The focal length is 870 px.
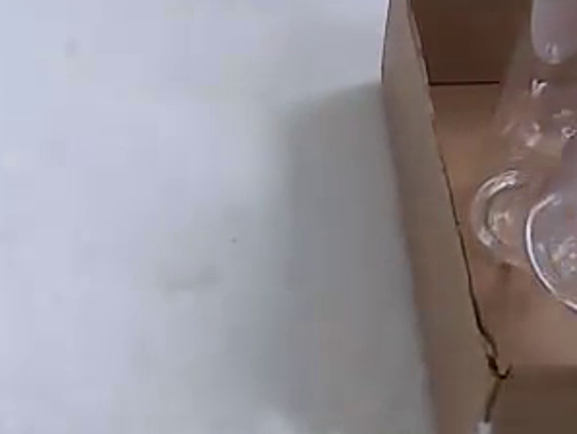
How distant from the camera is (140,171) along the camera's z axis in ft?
0.878

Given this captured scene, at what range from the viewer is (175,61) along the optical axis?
30.3 cm

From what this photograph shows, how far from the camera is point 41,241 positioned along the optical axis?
24.8 cm

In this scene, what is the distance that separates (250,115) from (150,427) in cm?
11.6

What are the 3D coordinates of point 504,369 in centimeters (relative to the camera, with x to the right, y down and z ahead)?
(4.0, 2.9, 16.4)

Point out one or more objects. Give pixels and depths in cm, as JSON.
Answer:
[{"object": "box", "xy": [463, 312], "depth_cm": 18.5}]

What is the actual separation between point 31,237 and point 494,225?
5.21 inches

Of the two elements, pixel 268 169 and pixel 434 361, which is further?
pixel 268 169

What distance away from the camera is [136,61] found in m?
0.303

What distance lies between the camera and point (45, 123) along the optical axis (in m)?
0.281

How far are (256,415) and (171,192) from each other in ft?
0.263

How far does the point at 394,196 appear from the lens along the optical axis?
26.4 cm

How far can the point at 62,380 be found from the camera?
0.711ft

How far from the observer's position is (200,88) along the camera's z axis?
29.4cm

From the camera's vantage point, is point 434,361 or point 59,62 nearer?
point 434,361

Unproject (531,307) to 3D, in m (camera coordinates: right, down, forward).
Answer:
(0.065, 0.024, 0.236)

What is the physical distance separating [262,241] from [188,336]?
39mm
